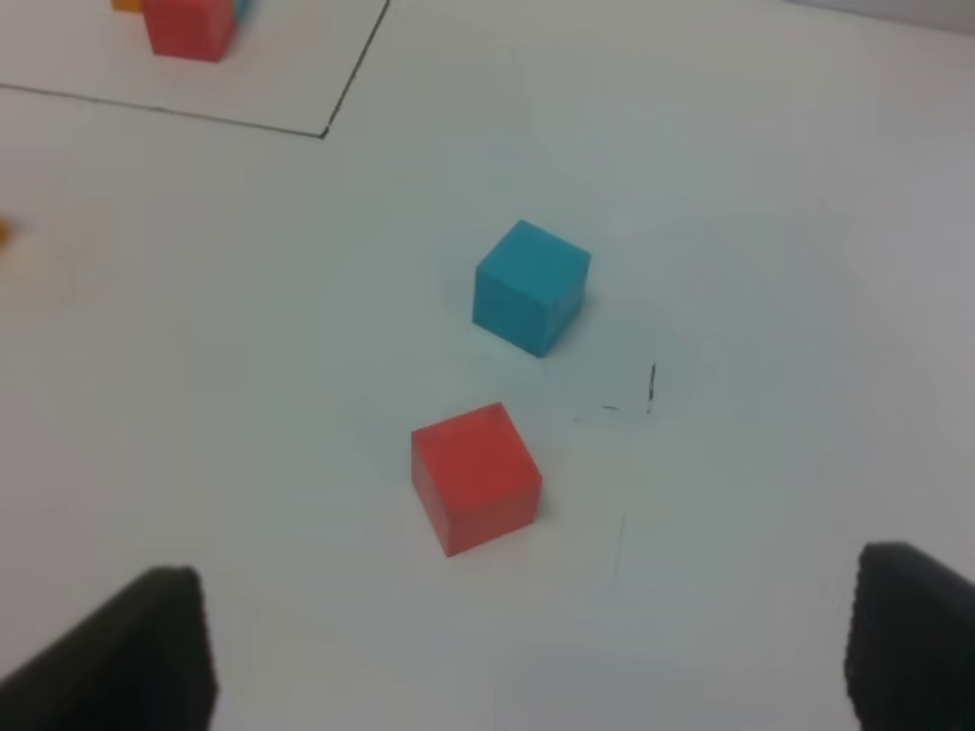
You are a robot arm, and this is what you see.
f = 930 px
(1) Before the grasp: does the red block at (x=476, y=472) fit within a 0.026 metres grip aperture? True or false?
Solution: false
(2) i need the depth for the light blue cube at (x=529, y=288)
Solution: 0.412 metres
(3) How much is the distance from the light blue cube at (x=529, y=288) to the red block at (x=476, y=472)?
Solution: 0.097 metres
